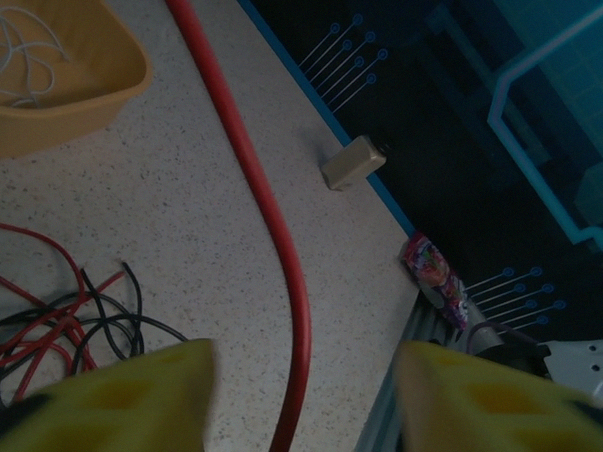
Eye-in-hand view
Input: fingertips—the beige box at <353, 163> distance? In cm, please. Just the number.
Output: 43.9
